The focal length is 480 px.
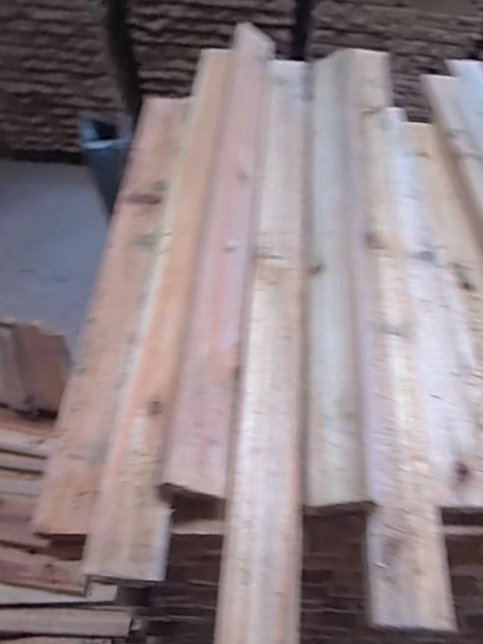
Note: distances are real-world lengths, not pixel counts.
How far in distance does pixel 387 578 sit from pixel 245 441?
118 mm

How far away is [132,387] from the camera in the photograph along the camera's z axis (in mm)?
338

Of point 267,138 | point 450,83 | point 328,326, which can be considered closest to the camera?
point 328,326

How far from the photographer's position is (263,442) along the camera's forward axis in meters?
0.305

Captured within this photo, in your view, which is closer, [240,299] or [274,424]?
[274,424]

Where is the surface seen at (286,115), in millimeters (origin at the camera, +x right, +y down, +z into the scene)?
(51, -217, 564)

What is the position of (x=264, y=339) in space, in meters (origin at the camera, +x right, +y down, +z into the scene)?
(0.017, 0.015, 0.363)

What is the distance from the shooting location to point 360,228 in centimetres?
43.0

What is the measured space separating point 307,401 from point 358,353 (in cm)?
5.0

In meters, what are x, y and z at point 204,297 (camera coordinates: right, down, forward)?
(-0.027, -0.016, 0.372)

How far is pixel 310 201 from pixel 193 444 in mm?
268

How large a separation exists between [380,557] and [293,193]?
339 mm

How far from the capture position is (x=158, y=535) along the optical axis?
0.272 metres

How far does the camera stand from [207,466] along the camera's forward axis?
29.0 cm

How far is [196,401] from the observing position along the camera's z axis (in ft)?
1.022

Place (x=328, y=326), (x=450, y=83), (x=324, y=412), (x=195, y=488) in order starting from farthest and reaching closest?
(x=450, y=83), (x=328, y=326), (x=324, y=412), (x=195, y=488)

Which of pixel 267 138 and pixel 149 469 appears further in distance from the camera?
pixel 267 138

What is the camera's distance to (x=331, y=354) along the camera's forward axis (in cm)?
34.3

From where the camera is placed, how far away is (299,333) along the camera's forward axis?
1.200 ft

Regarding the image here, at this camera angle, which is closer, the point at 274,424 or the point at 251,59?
the point at 274,424

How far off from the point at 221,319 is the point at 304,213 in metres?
0.149

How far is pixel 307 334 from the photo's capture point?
1.191 feet

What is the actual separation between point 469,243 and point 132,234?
31.4 centimetres
